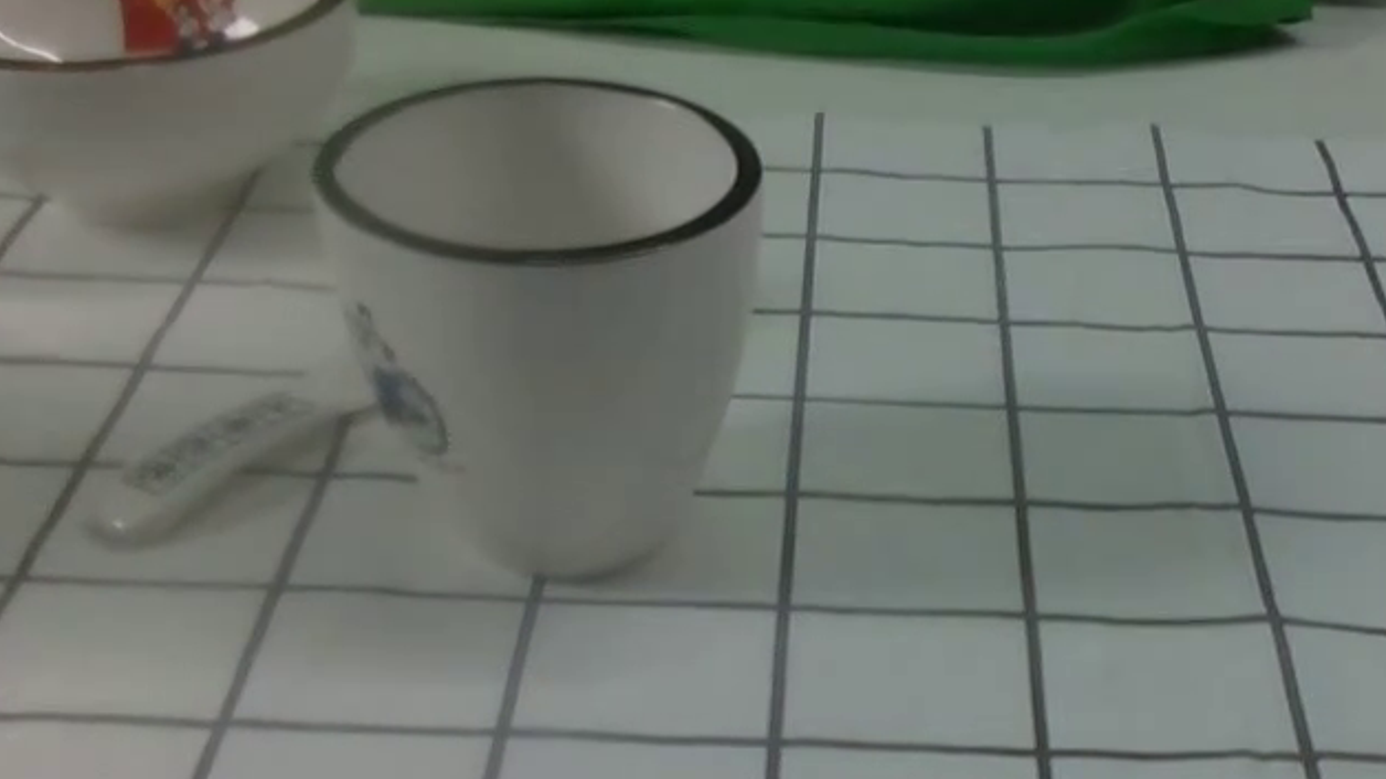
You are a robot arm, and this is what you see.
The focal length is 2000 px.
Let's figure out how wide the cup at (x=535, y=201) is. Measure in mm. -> 69
